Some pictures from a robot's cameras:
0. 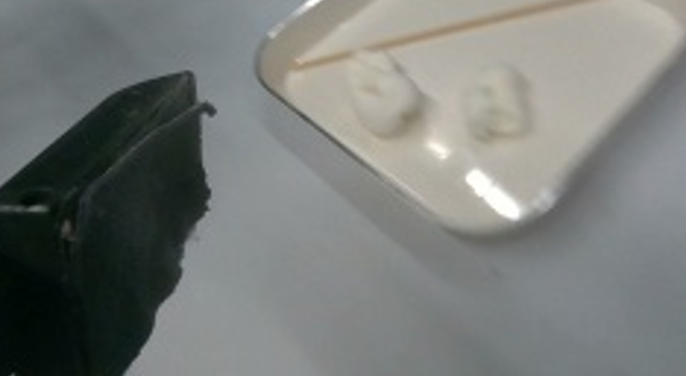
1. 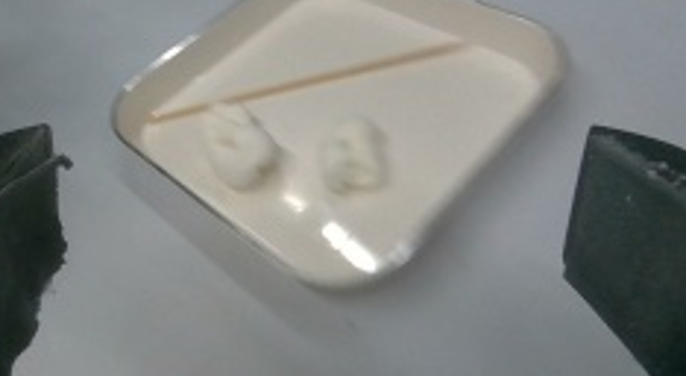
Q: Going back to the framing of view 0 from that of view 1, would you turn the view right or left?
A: left
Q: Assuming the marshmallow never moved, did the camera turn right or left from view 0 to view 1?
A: right
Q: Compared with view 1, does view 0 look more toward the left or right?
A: left
